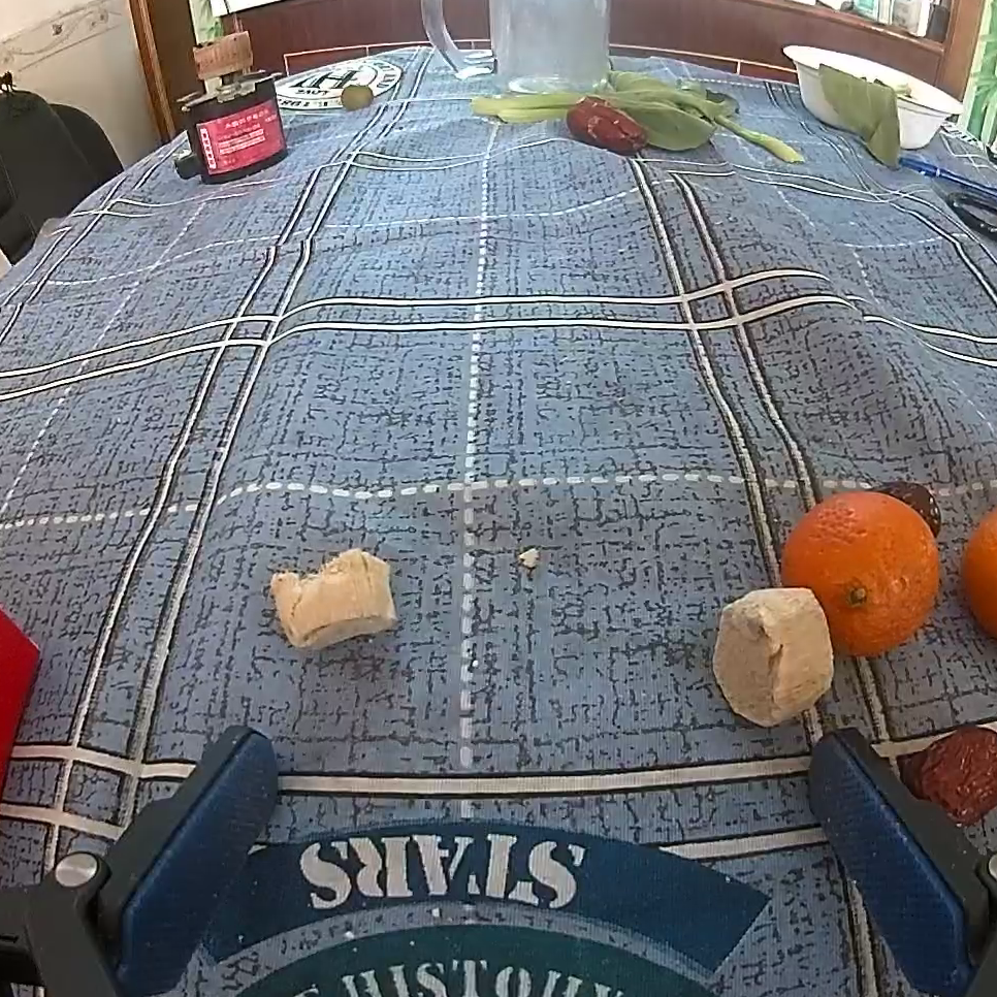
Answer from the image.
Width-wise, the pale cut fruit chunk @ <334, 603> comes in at 0.015 m.
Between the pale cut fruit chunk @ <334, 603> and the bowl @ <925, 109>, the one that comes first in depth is the pale cut fruit chunk.
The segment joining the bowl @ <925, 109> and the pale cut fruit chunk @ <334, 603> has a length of 0.494 m.
